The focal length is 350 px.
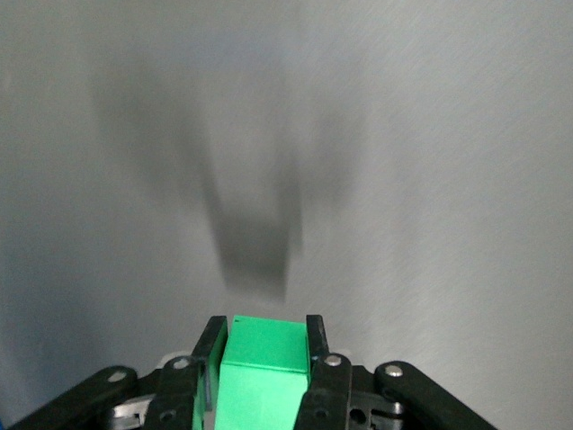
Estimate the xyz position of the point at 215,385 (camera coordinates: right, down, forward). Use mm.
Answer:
(-28, 66, 135)

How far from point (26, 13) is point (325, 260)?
0.660 ft

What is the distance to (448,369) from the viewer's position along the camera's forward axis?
0.21m

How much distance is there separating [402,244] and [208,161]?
0.377ft

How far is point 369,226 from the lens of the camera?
190mm

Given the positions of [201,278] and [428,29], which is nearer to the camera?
[428,29]

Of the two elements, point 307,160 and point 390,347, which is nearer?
point 307,160

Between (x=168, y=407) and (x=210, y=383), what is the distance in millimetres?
42

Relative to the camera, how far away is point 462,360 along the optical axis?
0.20 meters

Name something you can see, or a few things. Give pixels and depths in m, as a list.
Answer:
- green cube (262, 369): 0.130 m

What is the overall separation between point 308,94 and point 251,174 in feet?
0.17

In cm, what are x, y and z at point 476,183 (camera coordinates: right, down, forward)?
(9.7, -1.6, 17.6)

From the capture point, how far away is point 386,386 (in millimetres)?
104

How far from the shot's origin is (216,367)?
13.5 cm

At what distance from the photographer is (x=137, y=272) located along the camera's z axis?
21.4 cm

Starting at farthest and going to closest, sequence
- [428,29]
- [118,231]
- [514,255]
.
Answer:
[118,231]
[514,255]
[428,29]

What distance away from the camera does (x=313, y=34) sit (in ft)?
0.54

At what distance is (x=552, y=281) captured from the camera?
18.4cm
